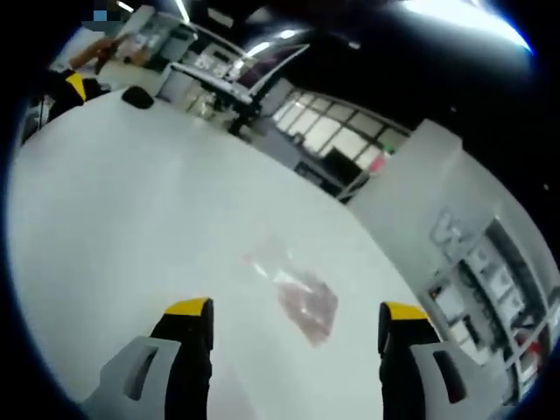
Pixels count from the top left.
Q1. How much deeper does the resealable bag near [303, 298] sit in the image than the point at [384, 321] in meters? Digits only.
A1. 0.13

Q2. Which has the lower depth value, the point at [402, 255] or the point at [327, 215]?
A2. point at [327, 215]

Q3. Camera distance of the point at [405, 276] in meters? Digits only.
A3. 2.01

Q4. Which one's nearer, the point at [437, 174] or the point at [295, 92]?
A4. point at [437, 174]

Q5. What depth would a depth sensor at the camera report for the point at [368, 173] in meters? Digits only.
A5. 2.47

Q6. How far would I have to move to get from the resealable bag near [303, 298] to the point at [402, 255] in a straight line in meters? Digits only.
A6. 2.42

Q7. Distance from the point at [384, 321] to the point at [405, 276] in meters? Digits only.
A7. 2.50

